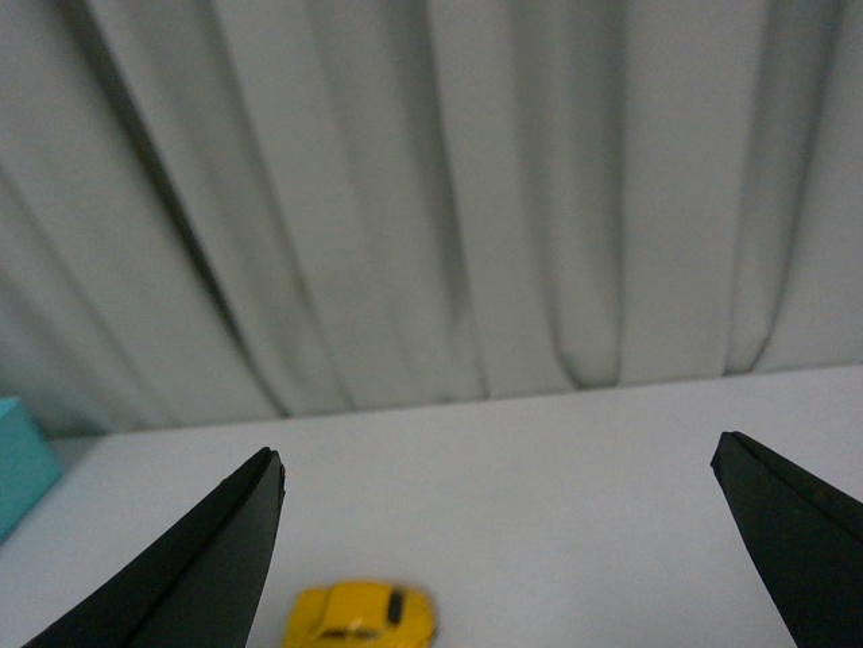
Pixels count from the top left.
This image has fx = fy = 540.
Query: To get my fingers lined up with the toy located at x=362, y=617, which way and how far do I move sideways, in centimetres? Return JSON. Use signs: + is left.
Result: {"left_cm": 5.3}
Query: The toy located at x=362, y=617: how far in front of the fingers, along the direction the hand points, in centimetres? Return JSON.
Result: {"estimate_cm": 12.9}
